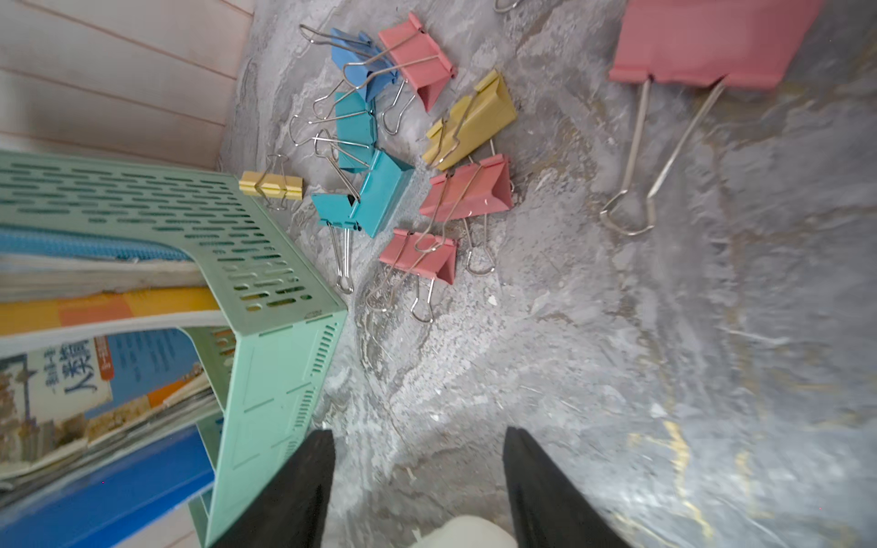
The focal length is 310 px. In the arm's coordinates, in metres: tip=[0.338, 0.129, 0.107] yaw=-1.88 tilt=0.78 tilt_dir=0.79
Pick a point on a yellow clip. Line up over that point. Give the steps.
Yellow clip: at (488, 115)
Spot straight below the gripper: (539, 352)
Gap right in the image ≈ -0.029 m
Gap up in the image ≈ 0.117 m
Image right, in the arm's axes = (cos(yaw), sin(yaw)) = (cos(-1.88), sin(-1.88)) = (-0.304, -0.953)
Image up, in the arm's axes = (-sin(yaw), cos(yaw)) = (0.953, -0.304)
Move = gap right × image right + gap up × image up = -0.029 × (-0.304, -0.953) + 0.117 × (0.953, -0.304) = (0.120, -0.008) m
Goal = tip + move = (0.338, 0.129) + (0.120, -0.008) = (0.458, 0.121) m
Length of the move = √(0.120² + (-0.008)²) = 0.120 m
Lined up before moving (within 0.02 m)? 0.120 ≥ 0.02, so no
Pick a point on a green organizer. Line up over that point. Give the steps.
Green organizer: at (266, 358)
Spot straight below the gripper: (539, 352)
Gap right in the image ≈ -0.176 m
Gap up in the image ≈ -0.031 m
Image right, in the arm's axes = (cos(yaw), sin(yaw)) = (cos(-1.88), sin(-1.88)) = (-0.304, -0.953)
Image up, in the arm's axes = (-sin(yaw), cos(yaw)) = (0.953, -0.304)
Move = gap right × image right + gap up × image up = -0.176 × (-0.304, -0.953) + (-0.031) × (0.953, -0.304) = (0.024, 0.177) m
Goal = tip + move = (0.338, 0.129) + (0.024, 0.177) = (0.362, 0.306) m
Length of the move = √(0.024² + 0.177²) = 0.179 m
Lined up before moving (within 0.02 m)? 0.179 ≥ 0.02, so no
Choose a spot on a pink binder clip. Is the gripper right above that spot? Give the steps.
Pink binder clip: at (692, 42)
Spot straight below the gripper: (539, 352)
Gap right in the image ≈ 0.051 m
Gap up in the image ≈ 0.124 m
Image right, in the arm's axes = (cos(yaw), sin(yaw)) = (cos(-1.88), sin(-1.88)) = (-0.304, -0.953)
Image up, in the arm's axes = (-sin(yaw), cos(yaw)) = (0.953, -0.304)
Move = gap right × image right + gap up × image up = 0.051 × (-0.304, -0.953) + 0.124 × (0.953, -0.304) = (0.103, -0.086) m
Goal = tip + move = (0.338, 0.129) + (0.103, -0.086) = (0.441, 0.043) m
Length of the move = √(0.103² + (-0.086)²) = 0.134 m
Lined up (within 0.02 m)? 0.134 ≥ 0.02, so no
